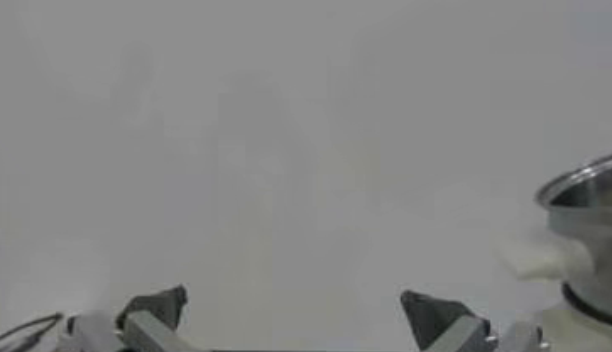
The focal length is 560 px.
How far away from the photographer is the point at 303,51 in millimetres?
679

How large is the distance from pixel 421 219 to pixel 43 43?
0.533m

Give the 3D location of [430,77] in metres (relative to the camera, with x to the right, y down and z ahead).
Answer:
(0.146, -0.117, 0.669)

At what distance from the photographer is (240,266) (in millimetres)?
688

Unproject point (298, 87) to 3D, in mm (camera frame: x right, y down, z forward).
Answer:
(-11, -108, 680)

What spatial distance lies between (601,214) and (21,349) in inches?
20.45

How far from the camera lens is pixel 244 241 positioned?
687mm

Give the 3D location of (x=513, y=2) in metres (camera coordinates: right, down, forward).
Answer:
(0.241, -0.202, 0.663)

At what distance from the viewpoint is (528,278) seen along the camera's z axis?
0.370 meters

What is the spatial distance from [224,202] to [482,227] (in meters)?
0.310

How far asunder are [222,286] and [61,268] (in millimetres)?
216

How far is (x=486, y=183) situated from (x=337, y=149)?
17.8 cm

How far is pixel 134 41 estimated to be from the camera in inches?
27.42

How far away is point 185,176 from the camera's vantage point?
2.272ft

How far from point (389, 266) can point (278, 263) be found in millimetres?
134

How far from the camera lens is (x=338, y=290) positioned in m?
0.678

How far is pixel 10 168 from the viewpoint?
714 mm

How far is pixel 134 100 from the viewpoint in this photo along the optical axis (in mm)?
697
